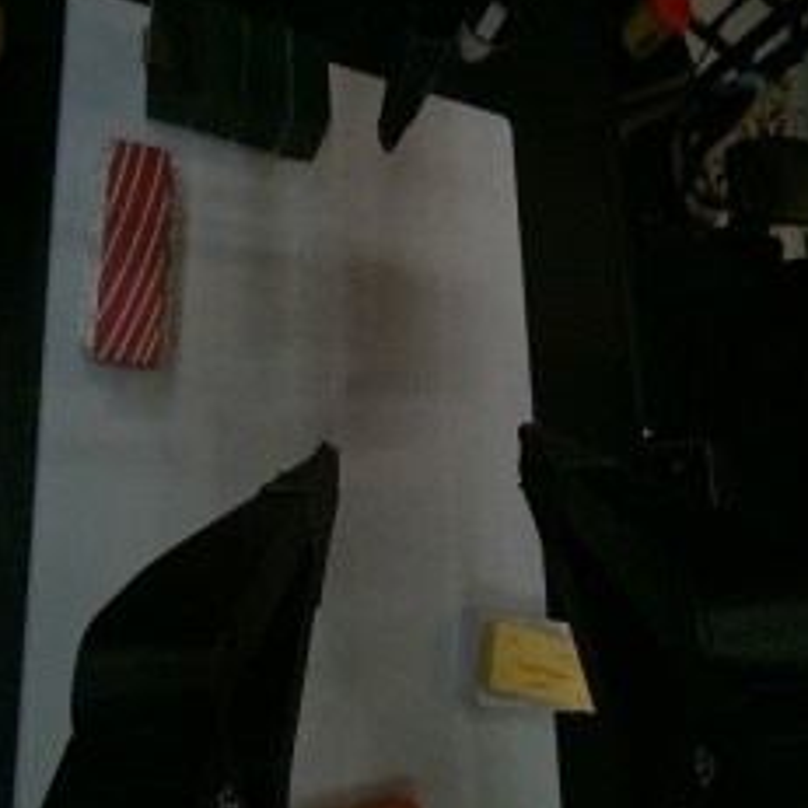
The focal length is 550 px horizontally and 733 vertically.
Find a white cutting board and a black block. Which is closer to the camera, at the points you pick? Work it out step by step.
White cutting board: pixel (344, 344), depth ≈ 33.3 cm
Black block: pixel (232, 82), depth ≈ 29.0 cm
Comparison: 29.0 < 33.3
Answer: black block
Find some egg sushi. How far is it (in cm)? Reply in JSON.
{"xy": [536, 662], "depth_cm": 31.5}
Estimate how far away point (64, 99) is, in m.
0.283
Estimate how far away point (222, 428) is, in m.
0.294
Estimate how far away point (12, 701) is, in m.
0.237
